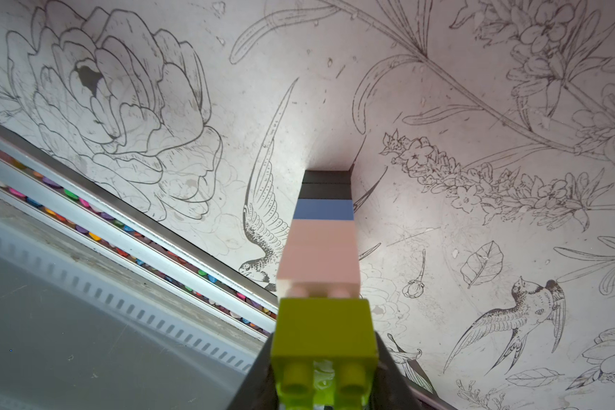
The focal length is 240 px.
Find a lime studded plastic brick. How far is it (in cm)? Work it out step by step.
Location: (323, 355)
Endpoints: (270, 359), (377, 360)
Span in pixels = sqrt((377 - 270)^2 + (360 - 359)^2) = 107 px
Actual span ≈ 2.9 cm
Distance = focal length * actual span / span in pixels = 240 * 2.9 / 107 = 6.5 cm
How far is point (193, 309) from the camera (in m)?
0.245
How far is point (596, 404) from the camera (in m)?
0.301
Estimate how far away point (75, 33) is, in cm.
13.7
